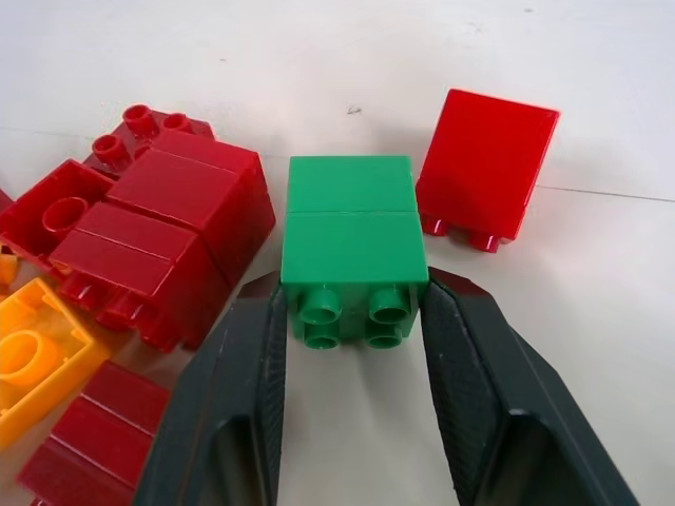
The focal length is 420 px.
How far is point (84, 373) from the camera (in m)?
0.104
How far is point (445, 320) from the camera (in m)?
0.078
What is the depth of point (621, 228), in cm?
12.0
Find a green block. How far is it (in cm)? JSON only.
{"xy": [354, 274], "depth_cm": 8.7}
